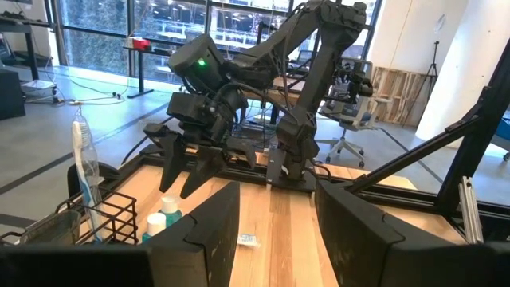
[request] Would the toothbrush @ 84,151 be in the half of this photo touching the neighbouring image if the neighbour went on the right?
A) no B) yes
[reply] A
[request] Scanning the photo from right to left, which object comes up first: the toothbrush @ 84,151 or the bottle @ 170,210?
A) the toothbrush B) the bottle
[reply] B
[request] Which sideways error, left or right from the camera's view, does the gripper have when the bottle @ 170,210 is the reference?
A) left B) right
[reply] B
